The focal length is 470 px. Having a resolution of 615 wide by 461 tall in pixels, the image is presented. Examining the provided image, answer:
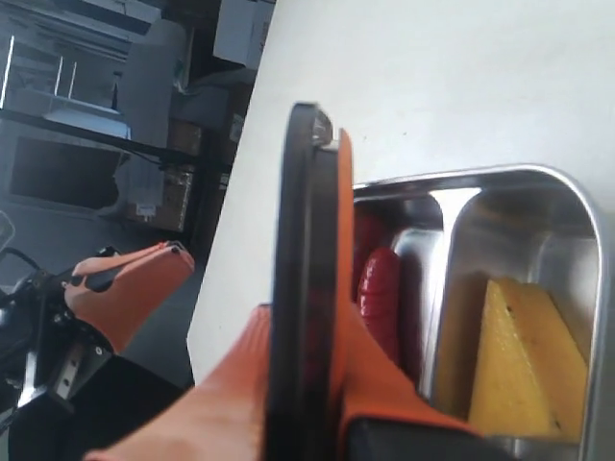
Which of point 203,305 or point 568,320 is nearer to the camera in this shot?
point 568,320

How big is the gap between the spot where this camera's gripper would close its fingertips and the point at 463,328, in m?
0.13

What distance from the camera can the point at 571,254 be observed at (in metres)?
0.23

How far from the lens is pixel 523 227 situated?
0.765 feet

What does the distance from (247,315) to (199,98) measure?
1.67m

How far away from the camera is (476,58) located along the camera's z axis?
32.5 centimetres

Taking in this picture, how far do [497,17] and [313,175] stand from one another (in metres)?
0.29

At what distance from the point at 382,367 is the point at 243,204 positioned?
28.44 inches

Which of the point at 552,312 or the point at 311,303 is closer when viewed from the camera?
the point at 311,303

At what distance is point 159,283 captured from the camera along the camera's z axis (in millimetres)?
327

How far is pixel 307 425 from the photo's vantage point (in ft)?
0.24

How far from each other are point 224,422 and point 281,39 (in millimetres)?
801

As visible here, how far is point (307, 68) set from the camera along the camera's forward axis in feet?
2.13

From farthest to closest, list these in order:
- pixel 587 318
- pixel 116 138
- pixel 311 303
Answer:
pixel 116 138 → pixel 587 318 → pixel 311 303

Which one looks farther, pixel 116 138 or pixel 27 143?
pixel 27 143

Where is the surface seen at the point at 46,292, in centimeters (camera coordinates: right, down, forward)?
(-16.9, 5.3, 31.0)

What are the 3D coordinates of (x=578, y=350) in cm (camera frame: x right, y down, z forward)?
(12.0, 6.2, 21.1)

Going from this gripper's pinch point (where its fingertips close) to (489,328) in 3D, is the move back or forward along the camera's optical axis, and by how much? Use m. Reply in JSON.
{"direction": "forward", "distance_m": 0.097}

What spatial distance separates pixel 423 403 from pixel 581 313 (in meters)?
0.18

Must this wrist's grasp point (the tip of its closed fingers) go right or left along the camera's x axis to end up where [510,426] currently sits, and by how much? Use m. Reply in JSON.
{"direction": "right", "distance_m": 0.085}

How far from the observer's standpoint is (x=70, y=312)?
30.5cm

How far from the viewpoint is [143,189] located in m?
1.97

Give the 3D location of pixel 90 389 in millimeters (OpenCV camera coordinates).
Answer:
(-602, 502, 1338)

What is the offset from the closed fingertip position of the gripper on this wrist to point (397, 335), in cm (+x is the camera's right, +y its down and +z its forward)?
(6.4, 5.5, 20.8)

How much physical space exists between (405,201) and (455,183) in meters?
0.07

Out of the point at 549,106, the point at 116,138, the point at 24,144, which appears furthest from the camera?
the point at 24,144

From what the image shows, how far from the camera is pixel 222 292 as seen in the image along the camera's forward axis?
798mm
